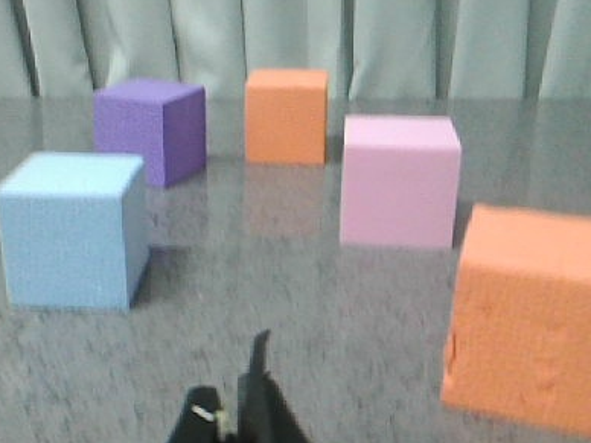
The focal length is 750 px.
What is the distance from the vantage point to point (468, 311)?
0.928 feet

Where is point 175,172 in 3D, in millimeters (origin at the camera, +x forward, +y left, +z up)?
(530, 85, 35)

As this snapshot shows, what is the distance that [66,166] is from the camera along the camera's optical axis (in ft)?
1.229

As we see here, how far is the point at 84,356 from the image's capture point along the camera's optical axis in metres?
0.320

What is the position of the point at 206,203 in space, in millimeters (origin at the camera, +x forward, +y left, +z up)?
(498, 60, 12)

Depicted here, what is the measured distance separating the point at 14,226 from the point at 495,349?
21.7cm

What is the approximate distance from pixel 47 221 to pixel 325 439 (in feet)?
0.535

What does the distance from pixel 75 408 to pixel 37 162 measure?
5.77 inches

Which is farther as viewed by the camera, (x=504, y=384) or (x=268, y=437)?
(x=504, y=384)

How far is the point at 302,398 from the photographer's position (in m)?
0.300

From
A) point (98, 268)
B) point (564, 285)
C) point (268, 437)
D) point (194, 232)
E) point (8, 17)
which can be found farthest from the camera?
point (8, 17)

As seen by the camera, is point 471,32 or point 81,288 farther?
point 471,32

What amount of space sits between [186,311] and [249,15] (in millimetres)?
457

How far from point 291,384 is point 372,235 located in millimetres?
150

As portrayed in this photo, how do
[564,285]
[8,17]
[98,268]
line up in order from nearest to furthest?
[564,285]
[98,268]
[8,17]

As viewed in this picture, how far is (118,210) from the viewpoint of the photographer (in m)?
0.340

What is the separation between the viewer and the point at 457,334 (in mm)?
287

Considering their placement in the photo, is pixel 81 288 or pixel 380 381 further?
pixel 81 288

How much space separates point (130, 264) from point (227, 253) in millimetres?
78

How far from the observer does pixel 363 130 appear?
1.456ft

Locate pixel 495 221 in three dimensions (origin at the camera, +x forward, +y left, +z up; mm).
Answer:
(314, -80, 0)

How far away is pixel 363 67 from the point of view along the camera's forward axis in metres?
0.766

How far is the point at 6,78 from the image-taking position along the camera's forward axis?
2.485 ft
